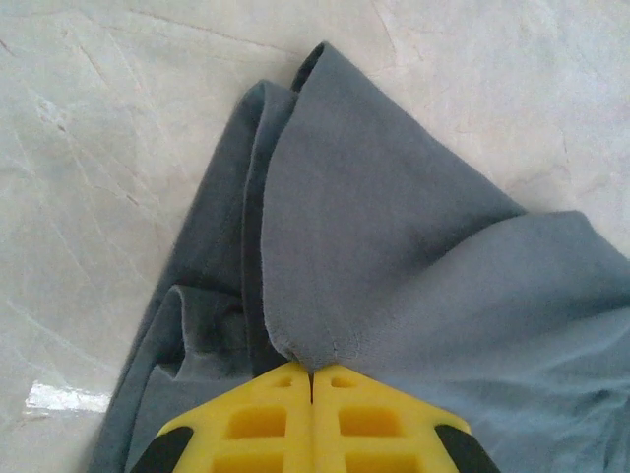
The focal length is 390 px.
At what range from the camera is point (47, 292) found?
0.136m

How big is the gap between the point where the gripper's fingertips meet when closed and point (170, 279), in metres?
0.085

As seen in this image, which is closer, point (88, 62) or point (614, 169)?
point (88, 62)

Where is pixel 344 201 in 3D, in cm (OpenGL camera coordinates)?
(1.6, 1.6, -17.3)

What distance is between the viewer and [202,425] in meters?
0.063

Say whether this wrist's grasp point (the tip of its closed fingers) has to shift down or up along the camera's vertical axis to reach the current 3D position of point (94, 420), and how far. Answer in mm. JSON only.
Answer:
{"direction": "down", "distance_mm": 37}

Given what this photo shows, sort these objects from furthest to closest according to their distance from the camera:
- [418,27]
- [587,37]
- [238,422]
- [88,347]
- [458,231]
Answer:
[587,37]
[458,231]
[418,27]
[88,347]
[238,422]

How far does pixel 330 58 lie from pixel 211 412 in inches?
5.82

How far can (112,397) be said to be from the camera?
0.153 meters

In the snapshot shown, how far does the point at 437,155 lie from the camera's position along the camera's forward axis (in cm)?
20.2

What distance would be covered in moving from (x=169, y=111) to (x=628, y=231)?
0.388 meters

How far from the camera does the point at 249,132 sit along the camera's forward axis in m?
0.158

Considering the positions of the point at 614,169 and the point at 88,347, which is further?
the point at 614,169

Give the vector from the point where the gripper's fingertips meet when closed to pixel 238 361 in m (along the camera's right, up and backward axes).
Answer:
(-0.029, -0.015, -0.064)

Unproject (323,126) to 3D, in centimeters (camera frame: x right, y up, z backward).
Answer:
(0.6, 4.8, -16.6)

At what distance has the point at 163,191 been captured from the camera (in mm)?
148

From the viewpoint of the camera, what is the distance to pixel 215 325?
0.156m

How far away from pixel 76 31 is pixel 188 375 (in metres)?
0.128

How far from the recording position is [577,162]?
0.913 feet

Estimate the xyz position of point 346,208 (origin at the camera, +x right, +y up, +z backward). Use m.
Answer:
(0.016, 0.013, -0.174)

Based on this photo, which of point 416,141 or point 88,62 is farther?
point 416,141

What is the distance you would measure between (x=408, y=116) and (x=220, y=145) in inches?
3.71

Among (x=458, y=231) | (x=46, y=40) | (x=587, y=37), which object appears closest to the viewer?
(x=46, y=40)

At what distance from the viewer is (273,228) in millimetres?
146

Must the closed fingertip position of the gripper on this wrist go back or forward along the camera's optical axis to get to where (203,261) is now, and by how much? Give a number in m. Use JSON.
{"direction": "forward", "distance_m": 0.064}

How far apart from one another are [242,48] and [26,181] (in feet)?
0.299

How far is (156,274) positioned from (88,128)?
58 millimetres
